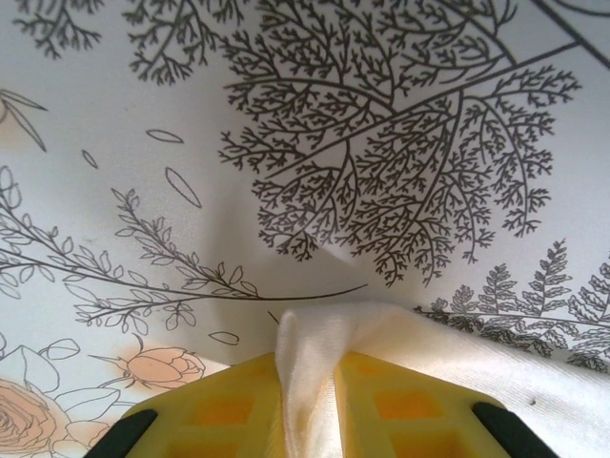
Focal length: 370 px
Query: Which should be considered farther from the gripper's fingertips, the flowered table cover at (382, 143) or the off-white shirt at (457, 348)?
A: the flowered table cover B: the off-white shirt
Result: A: the flowered table cover
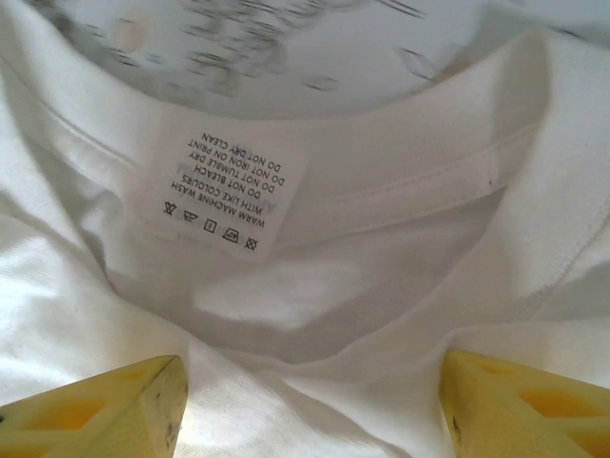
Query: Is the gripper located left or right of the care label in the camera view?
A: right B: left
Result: A: right
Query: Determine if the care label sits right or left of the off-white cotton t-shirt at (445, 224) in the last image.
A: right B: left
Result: B: left
